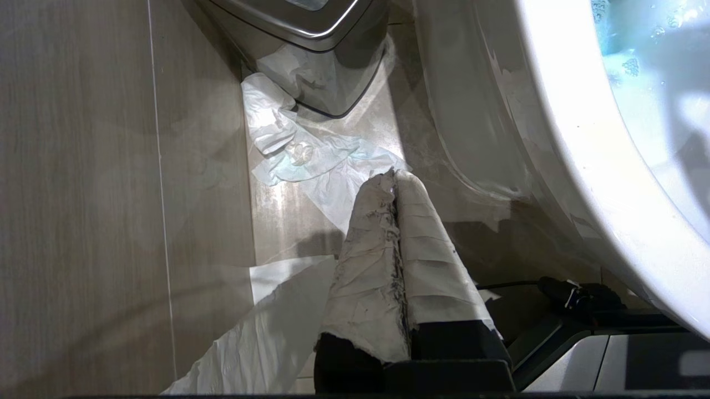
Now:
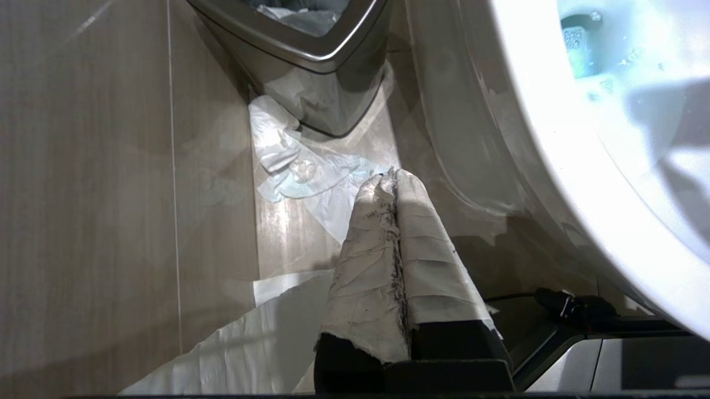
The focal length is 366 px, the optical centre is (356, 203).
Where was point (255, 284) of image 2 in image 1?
[251, 270]
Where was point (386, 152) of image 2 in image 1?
[386, 133]
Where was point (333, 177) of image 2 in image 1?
[331, 160]
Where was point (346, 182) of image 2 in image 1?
[344, 164]
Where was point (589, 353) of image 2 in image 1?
[595, 349]
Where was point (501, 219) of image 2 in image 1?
[505, 203]
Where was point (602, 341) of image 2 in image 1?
[609, 337]
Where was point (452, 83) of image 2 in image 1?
[458, 60]
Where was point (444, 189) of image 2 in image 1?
[447, 172]
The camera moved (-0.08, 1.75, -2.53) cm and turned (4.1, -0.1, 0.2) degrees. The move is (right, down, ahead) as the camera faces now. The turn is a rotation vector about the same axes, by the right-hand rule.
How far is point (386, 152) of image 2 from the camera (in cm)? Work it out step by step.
Match in image 1: (386, 133)
Lens distortion: small
Without the rotation = (386, 133) rotated by (-4.1, 0.1, -0.2) degrees = (386, 160)
Disparity in y = 160 - 152 = 8 px, too small to triangulate
Depth by eye ≈ 71.1 cm
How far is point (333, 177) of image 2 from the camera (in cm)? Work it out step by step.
Match in image 1: (331, 160)
Lens distortion: small
Without the rotation = (331, 160) rotated by (-4.1, 0.1, -0.2) degrees = (332, 186)
Disparity in y = 186 - 177 = 9 px, too small to triangulate
Depth by eye ≈ 67.8 cm
